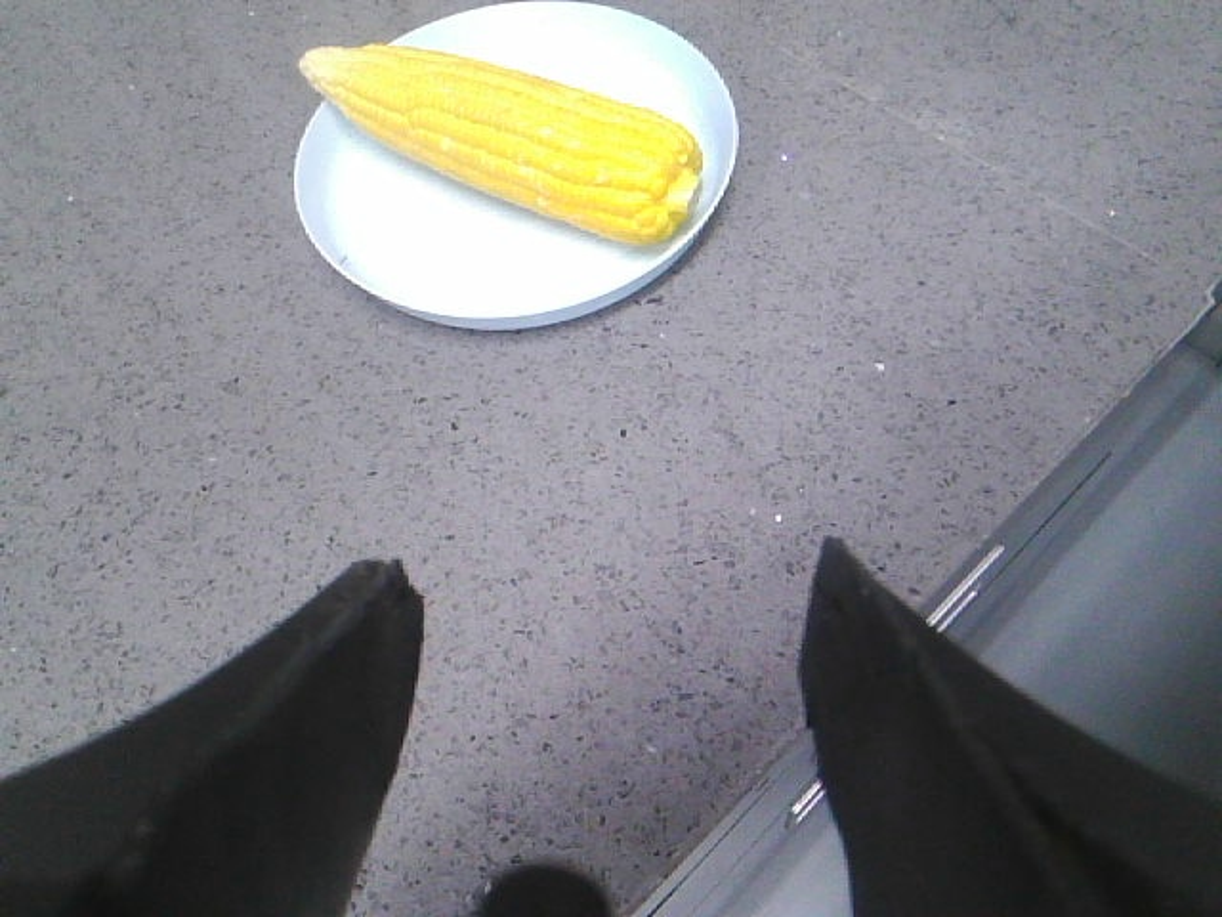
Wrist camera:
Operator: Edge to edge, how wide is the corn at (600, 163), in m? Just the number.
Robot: 0.047
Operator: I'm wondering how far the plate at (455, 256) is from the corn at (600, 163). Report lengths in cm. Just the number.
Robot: 7.4
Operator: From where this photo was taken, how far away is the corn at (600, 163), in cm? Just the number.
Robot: 34.5
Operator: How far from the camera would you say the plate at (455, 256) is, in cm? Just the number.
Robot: 37.9
